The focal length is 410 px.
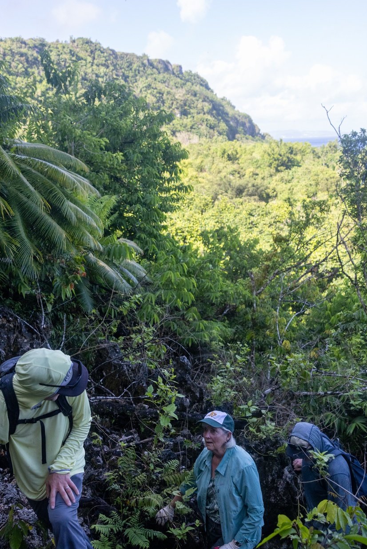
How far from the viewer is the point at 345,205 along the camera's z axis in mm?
10675

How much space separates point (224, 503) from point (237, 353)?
4.87m

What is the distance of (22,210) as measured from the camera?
602cm

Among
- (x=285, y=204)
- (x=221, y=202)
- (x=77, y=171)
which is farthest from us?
(x=221, y=202)

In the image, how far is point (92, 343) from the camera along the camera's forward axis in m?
5.88

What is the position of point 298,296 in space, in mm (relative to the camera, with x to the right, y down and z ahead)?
(2946, 550, 10440)

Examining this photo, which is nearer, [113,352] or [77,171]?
[113,352]

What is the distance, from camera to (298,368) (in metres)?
5.33

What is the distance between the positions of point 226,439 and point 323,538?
3.78ft

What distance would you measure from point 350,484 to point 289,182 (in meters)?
40.4

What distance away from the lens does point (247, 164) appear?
5011cm

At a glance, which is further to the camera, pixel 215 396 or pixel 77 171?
pixel 77 171

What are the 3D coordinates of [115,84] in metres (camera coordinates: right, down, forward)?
(-2.48, -6.92, 15.06)

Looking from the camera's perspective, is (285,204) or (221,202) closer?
(285,204)

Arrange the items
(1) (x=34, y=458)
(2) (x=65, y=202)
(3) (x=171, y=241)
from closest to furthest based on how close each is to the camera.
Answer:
(1) (x=34, y=458) → (2) (x=65, y=202) → (3) (x=171, y=241)

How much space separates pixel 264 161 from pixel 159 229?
40.6m

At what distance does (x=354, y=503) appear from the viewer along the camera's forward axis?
121 inches

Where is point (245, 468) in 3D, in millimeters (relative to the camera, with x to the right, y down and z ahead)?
(428, 1343, 2804)

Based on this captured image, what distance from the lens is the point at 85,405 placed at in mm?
2563

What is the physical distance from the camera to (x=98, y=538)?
3428 mm

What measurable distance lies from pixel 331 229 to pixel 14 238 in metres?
9.55

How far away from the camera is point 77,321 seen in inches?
244

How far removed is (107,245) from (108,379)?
2768 millimetres
